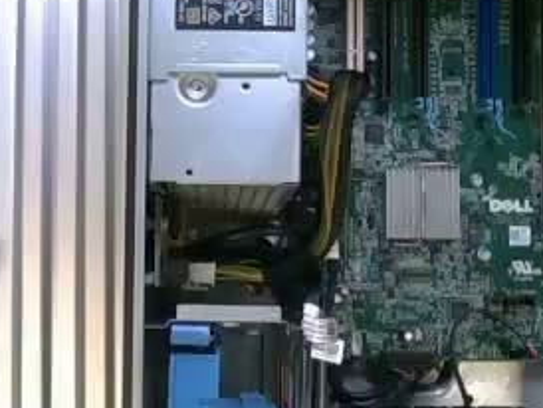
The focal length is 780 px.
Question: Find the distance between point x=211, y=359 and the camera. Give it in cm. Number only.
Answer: 32.4

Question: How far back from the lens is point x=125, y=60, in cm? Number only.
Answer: 49.3

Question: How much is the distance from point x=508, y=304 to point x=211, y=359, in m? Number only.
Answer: 0.220

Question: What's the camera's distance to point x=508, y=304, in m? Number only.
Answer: 0.469

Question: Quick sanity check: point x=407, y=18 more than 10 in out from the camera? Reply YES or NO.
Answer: YES

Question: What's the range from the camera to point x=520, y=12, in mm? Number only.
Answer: 488

